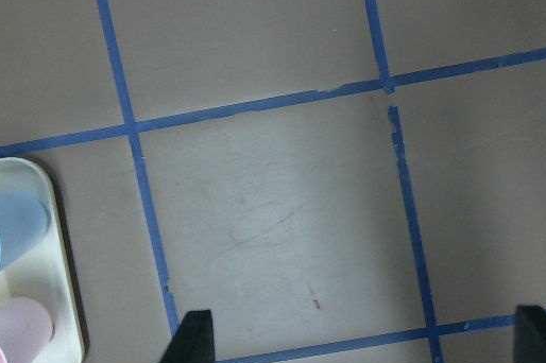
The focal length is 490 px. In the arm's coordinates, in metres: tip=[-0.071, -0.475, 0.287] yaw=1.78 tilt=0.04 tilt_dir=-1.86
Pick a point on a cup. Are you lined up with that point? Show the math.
Cup: at (14, 219)
Where the gripper would land: (346, 176)
Error right in the picture ≈ -0.280 m
Error up in the picture ≈ -0.027 m
Picture right, in the arm's axes = (cos(yaw), sin(yaw)) = (cos(1.78), sin(1.78)) = (-0.208, 0.978)
Picture up, in the arm's axes = (-sin(yaw), cos(yaw)) = (-0.978, -0.208)
Move = error right × picture right + error up × picture up = -0.280 × (-0.208, 0.978) + (-0.027) × (-0.978, -0.208) = (0.085, -0.268) m
New position = tip + move = (-0.071, -0.475) + (0.085, -0.268) = (0.014, -0.743) m
Distance to move = √(0.085² + (-0.268)²) = 0.281 m
Lined up (within 0.02 m)? 0.281 ≥ 0.02, so no
